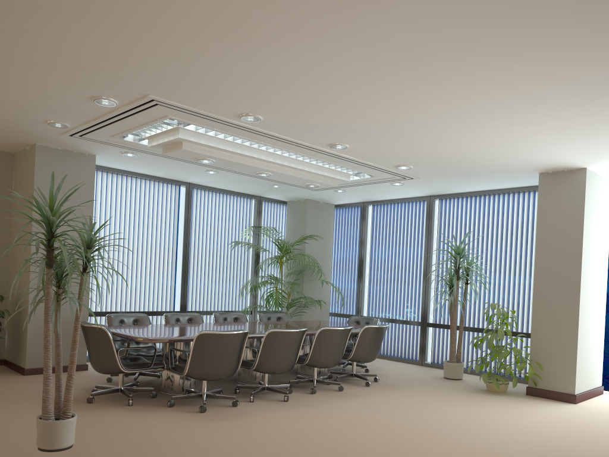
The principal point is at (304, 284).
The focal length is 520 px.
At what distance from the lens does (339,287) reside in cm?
1105

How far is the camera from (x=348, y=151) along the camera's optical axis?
6.50 m

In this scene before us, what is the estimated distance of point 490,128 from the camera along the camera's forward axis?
5.31m

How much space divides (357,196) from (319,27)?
21.2 ft

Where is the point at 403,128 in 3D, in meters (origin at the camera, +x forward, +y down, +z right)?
(5.45, -1.62, 1.03)

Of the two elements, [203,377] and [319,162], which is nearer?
[203,377]

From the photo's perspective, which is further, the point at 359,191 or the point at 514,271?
the point at 359,191

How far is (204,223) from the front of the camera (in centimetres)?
959

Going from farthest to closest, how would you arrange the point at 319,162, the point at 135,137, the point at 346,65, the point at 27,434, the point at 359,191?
the point at 359,191
the point at 319,162
the point at 135,137
the point at 27,434
the point at 346,65

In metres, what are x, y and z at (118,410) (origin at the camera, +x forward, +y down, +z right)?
(5.34, 1.29, -1.89)

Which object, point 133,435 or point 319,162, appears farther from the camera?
point 319,162

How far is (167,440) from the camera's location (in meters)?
4.46

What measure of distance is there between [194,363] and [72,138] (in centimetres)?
334

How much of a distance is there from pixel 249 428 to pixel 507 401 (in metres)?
3.59

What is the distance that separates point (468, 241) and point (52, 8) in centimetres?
725

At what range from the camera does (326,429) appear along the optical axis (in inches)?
198

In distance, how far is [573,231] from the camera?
6837mm

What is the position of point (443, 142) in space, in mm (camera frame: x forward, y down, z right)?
(5893, -1593, 1560)

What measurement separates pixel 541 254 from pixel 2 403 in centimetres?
676

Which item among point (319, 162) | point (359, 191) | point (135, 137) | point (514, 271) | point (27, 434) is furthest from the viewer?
point (359, 191)

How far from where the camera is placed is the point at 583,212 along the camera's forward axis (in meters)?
6.75

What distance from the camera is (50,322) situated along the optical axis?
348 centimetres

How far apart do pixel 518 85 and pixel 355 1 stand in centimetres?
181
